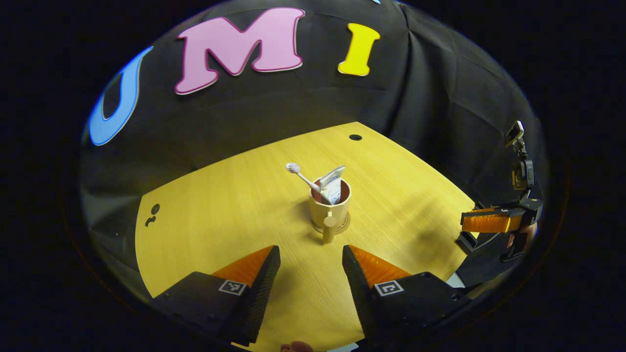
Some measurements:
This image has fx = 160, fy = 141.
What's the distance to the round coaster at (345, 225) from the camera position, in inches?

13

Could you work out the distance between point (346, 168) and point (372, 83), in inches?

19

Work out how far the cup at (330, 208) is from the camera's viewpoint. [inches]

10

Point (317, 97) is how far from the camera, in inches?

20

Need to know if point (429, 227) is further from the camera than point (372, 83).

no

